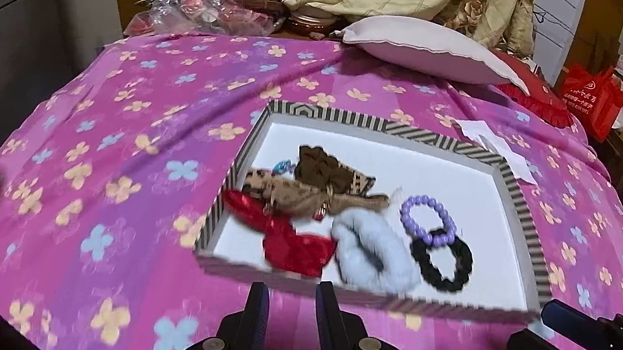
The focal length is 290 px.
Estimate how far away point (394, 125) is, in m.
0.331
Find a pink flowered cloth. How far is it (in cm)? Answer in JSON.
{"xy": [107, 180], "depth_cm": 28.1}
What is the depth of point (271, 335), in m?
0.205
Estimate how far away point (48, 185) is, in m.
0.263
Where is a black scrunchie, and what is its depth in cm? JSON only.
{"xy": [418, 250], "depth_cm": 24.6}
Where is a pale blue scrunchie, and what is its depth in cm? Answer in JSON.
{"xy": [372, 245], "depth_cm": 20.8}
